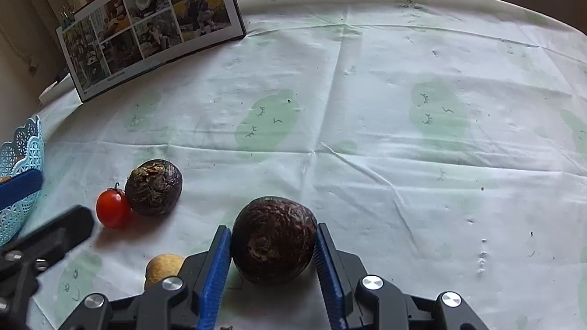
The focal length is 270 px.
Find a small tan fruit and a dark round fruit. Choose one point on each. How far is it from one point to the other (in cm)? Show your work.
Small tan fruit: at (161, 267), depth ≈ 11.4 cm
Dark round fruit: at (273, 239), depth ≈ 10.7 cm
Offset across the image ≈ 5.7 cm
Depth offset = 11.4 - 10.7 = 0.7 cm
Total distance = √(offset across the image² + depth offset²) = √(5.7² + 0.7²) = 5.7 cm
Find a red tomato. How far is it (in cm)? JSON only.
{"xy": [112, 207], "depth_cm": 15.4}
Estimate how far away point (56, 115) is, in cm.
38.0
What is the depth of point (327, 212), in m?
0.135
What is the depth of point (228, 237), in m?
0.114
